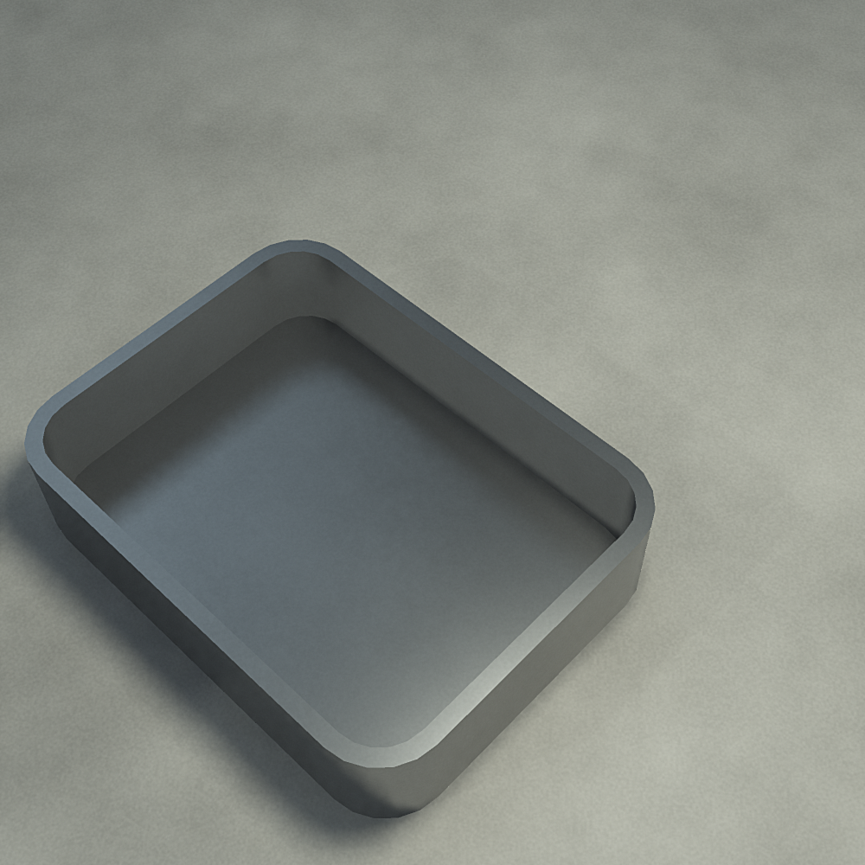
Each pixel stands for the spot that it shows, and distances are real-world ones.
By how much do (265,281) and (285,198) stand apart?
0.06m

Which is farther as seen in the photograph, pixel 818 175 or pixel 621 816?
pixel 818 175

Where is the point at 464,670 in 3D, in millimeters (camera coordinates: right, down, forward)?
(7, 52, 285)

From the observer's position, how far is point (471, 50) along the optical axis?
414 mm

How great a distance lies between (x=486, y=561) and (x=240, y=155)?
0.16 meters

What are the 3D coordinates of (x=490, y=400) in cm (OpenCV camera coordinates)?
(1.4, -0.8, 30.8)

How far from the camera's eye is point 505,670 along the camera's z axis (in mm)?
258

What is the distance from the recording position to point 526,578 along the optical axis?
29.8 centimetres

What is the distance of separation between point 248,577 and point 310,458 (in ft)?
0.12

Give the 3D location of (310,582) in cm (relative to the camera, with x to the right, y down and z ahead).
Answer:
(-2.8, 3.4, 29.8)

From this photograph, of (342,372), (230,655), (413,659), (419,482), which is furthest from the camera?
(342,372)

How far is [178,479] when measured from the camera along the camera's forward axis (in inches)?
12.41

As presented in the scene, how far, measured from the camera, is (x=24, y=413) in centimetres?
33.1

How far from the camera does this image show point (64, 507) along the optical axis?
0.945ft

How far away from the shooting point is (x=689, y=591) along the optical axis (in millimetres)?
299

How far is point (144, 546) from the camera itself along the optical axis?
30.4cm

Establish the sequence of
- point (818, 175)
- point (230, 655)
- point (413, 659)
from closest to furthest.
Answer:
point (230, 655) → point (413, 659) → point (818, 175)

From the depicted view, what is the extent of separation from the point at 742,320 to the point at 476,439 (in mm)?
82

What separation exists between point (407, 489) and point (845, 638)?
0.345ft

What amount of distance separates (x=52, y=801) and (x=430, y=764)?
0.08m

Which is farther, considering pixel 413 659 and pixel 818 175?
pixel 818 175

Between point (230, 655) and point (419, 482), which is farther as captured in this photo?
point (419, 482)

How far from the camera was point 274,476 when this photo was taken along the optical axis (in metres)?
0.32
